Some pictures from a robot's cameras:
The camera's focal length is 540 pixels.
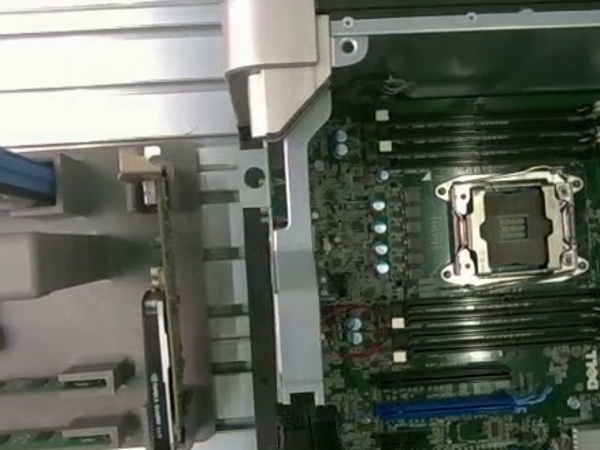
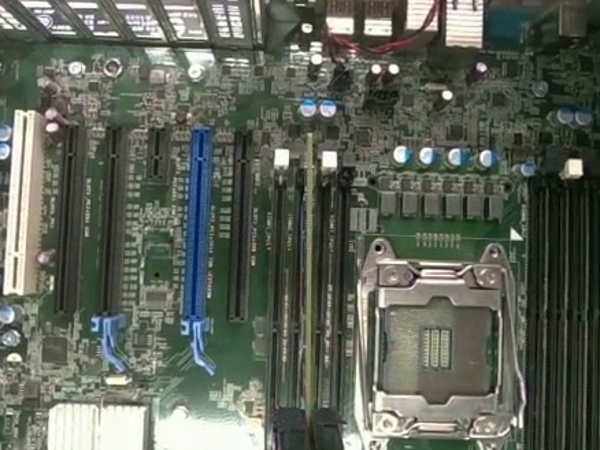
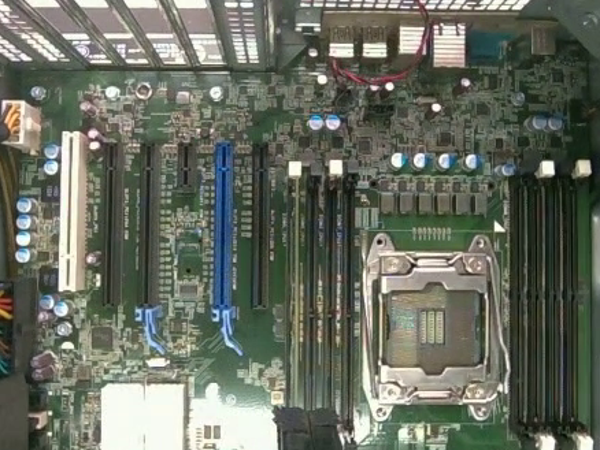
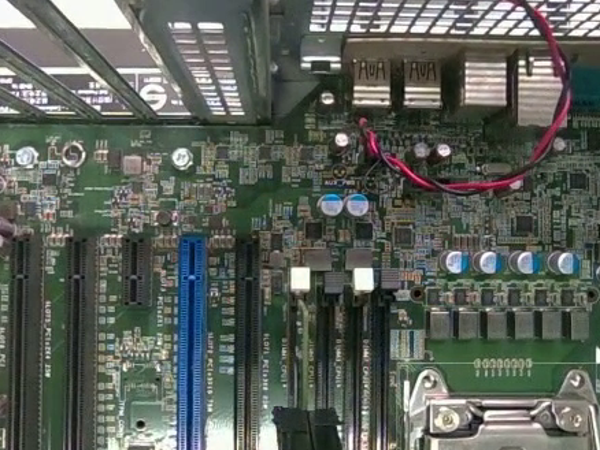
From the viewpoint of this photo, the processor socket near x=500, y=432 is 20 centimeters away.
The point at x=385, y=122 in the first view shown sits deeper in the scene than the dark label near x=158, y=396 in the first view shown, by 6 centimeters.
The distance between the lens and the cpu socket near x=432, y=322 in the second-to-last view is 30 centimeters.
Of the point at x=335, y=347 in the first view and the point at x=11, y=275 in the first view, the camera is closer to the point at x=11, y=275 in the first view.
